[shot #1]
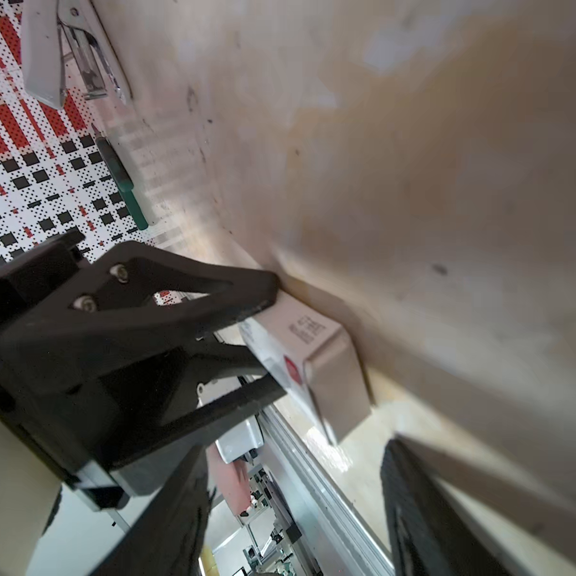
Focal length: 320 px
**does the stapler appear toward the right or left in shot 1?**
left

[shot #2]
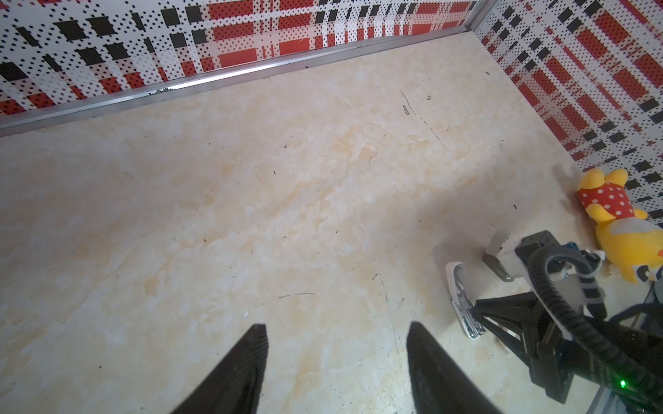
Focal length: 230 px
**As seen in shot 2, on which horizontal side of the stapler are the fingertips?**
left

